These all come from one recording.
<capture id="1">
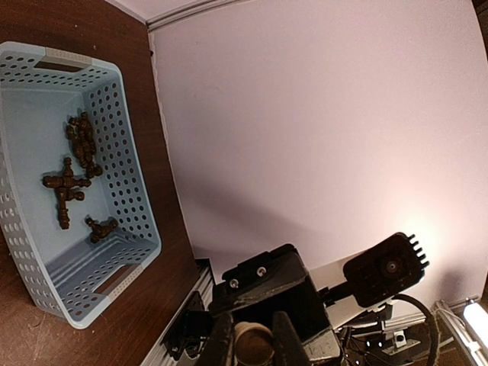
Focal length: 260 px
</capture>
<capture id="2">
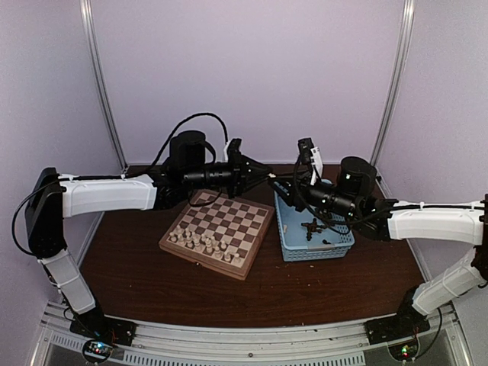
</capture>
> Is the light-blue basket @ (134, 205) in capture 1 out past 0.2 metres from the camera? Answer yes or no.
yes
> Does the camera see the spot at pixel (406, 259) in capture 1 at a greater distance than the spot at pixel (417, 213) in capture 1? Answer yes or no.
no
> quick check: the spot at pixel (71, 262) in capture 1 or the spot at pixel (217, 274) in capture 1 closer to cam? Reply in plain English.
The spot at pixel (71, 262) in capture 1 sits closer.
